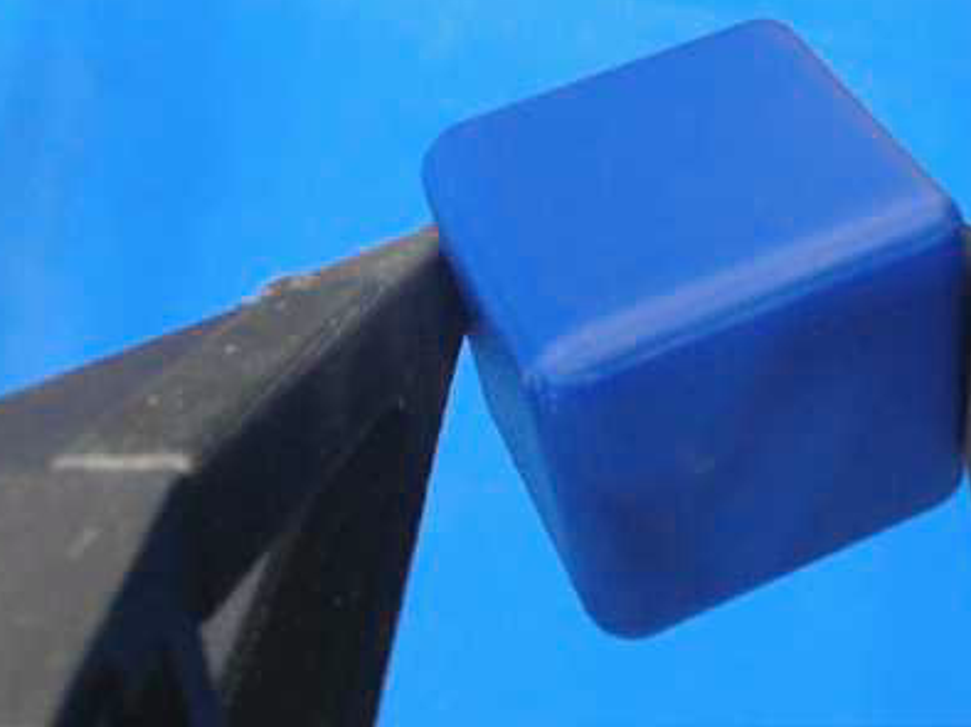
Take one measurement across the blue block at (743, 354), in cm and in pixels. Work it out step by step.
Real span ≈ 5.1 cm
Edges: (617, 67), (830, 553)
Apparent span = sqrt((830 - 617)^2 + (553 - 67)^2) = 531 px
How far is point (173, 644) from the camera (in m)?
0.091
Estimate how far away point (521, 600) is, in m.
0.430
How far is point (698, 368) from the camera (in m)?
0.130
